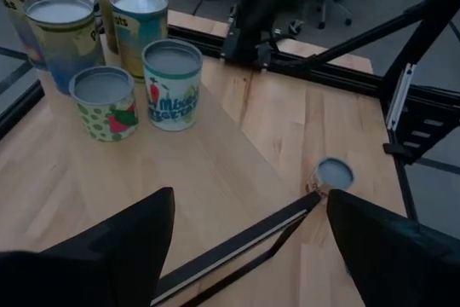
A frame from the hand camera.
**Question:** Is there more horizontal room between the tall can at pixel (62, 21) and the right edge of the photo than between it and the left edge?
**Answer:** yes

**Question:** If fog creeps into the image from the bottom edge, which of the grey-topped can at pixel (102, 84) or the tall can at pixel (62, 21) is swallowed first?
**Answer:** the grey-topped can

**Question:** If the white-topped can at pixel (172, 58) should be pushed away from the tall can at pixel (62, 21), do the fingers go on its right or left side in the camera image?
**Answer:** left

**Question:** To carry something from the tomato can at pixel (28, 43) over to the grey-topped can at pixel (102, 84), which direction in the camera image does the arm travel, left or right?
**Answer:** right

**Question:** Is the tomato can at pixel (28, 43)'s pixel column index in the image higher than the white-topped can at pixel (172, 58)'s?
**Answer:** no

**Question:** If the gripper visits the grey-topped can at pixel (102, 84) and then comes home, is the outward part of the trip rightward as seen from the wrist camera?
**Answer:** no

